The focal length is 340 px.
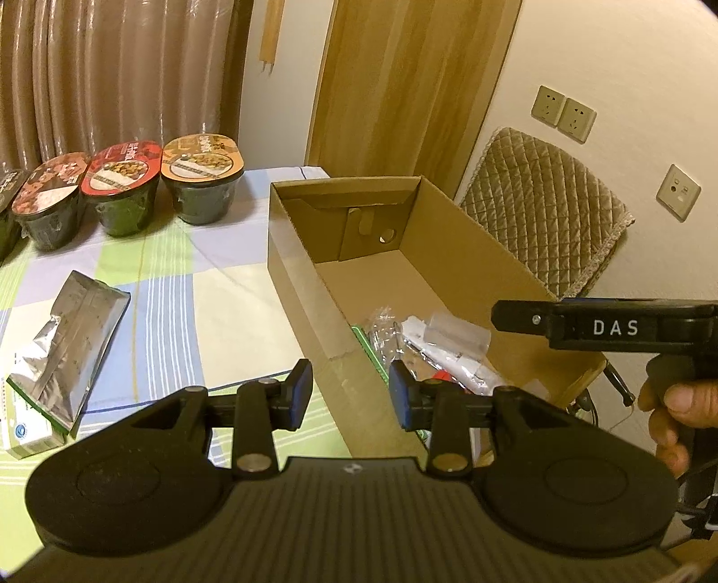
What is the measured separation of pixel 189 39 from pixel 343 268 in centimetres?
120.8

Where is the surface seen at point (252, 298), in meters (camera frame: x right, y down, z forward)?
(-0.121, 0.015, 0.395)

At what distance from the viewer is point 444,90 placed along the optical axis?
0.694 meters

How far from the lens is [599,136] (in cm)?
53.9

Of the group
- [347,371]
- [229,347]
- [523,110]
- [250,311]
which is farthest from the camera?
[523,110]

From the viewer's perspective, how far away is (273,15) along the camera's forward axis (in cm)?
69.2

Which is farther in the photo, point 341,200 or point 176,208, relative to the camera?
point 176,208

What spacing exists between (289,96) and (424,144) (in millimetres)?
362

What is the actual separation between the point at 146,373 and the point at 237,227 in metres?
0.273

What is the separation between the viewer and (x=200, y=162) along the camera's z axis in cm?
44.6

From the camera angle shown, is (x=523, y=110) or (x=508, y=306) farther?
(x=523, y=110)

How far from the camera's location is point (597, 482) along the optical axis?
43mm

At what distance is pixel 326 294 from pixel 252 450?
0.180 meters

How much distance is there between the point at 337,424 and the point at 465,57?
0.824 meters

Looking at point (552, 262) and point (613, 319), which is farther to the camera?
point (552, 262)

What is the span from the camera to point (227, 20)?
0.925 metres

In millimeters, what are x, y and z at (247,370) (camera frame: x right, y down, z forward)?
(-107, 86, 322)

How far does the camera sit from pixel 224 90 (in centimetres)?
115.7

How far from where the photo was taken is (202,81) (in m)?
1.073

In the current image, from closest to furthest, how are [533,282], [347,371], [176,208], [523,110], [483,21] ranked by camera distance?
1. [347,371]
2. [533,282]
3. [176,208]
4. [483,21]
5. [523,110]

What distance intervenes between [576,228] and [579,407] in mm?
370

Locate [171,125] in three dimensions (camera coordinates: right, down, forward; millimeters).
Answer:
(-768, -680, 1153)

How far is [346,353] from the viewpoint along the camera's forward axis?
0.231 meters
